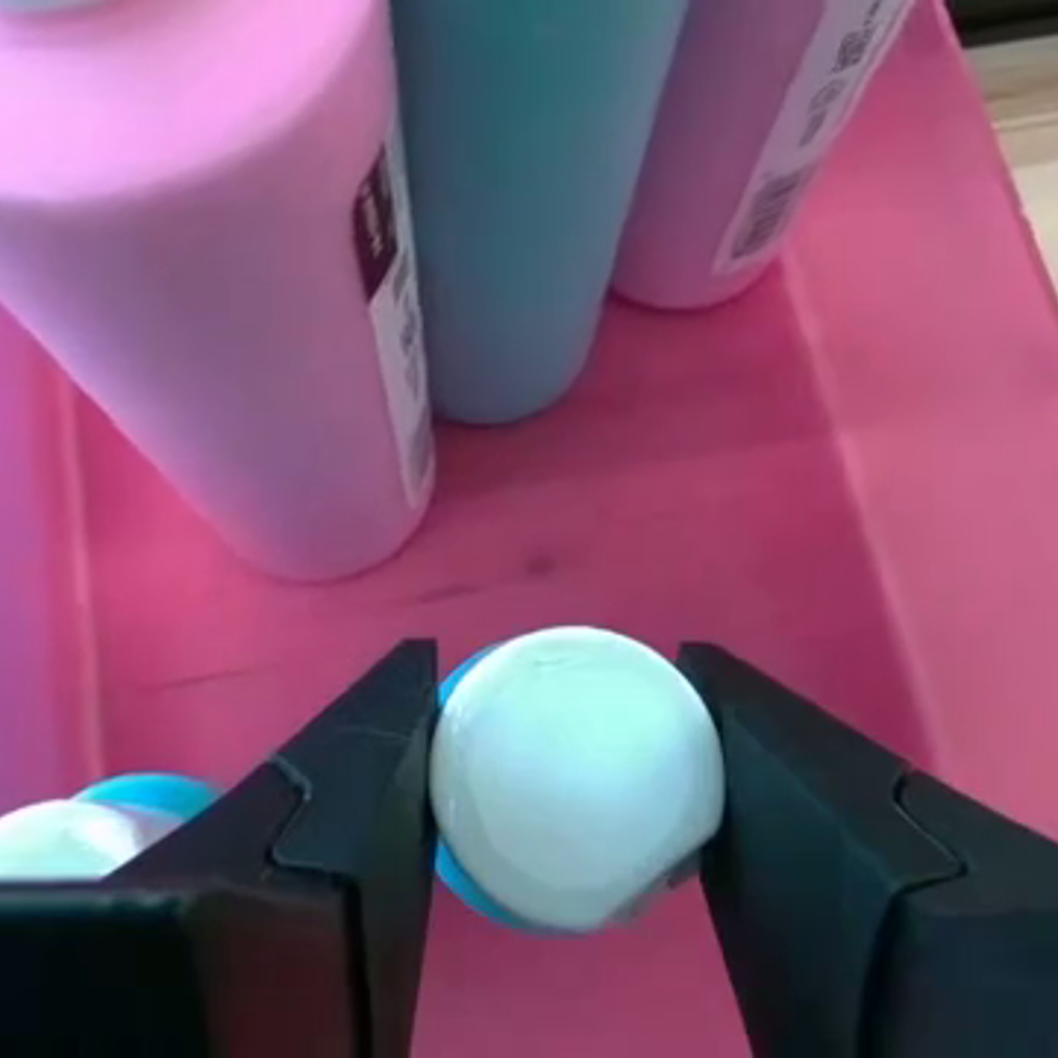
between the pink tray and the pink bottle at [133, 145] which is further from camera
Answer in JSON.
Answer:
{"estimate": "pink tray"}
Quick check: width of the white cap at [577, 768] in centimetres? No need to be exact. Answer in JSON.
Answer:
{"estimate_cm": 3}
